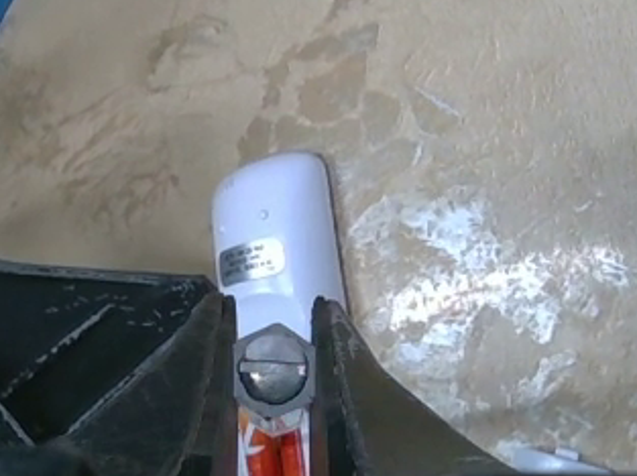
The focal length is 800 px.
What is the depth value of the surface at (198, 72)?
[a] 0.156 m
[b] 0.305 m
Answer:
b
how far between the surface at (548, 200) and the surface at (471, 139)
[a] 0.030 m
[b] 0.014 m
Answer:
a
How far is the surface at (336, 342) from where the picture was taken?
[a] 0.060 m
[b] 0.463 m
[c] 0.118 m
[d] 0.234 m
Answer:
c
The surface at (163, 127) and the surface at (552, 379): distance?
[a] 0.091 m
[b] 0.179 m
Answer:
b
